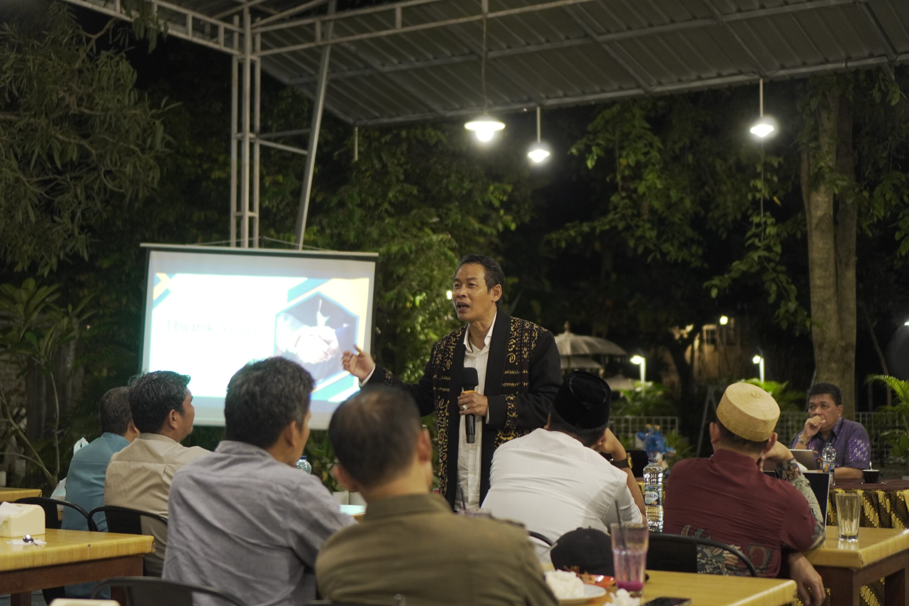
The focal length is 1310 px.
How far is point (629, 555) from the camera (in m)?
2.720
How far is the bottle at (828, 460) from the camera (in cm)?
685.0
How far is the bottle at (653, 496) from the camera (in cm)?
422.0
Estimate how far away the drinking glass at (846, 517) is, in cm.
403.0
